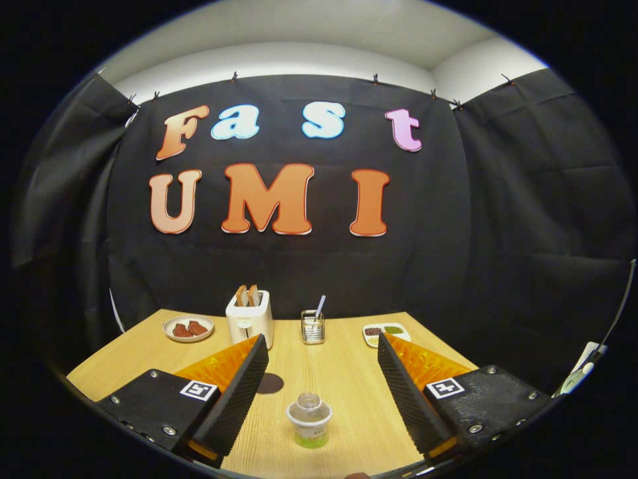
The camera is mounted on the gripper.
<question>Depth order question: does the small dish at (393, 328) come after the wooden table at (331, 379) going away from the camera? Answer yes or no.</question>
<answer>yes</answer>
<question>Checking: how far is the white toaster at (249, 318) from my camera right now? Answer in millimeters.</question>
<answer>527 mm</answer>
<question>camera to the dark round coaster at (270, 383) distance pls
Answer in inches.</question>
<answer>16.1 in</answer>
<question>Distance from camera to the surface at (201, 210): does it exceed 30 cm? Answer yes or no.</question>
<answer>yes</answer>
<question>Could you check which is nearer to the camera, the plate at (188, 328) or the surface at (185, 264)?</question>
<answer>the plate at (188, 328)</answer>
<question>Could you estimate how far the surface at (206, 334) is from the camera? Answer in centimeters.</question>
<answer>59.8 cm</answer>
